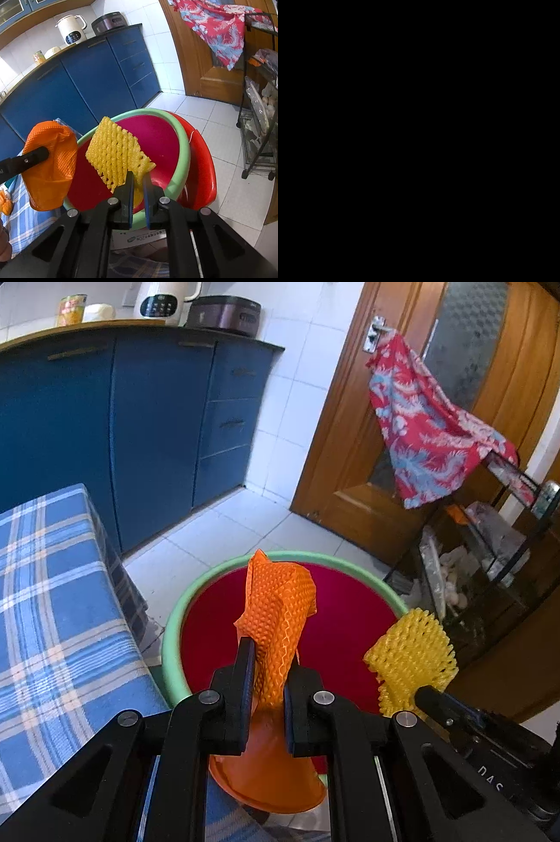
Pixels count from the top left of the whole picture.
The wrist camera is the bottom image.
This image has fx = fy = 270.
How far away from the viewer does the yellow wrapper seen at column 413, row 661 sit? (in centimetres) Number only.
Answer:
15.8
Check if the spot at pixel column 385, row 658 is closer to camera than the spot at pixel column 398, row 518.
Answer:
yes
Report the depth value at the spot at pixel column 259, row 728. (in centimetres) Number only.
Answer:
8.6
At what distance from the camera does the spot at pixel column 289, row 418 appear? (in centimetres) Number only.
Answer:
109.5
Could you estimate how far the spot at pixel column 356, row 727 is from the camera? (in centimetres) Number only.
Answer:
6.0
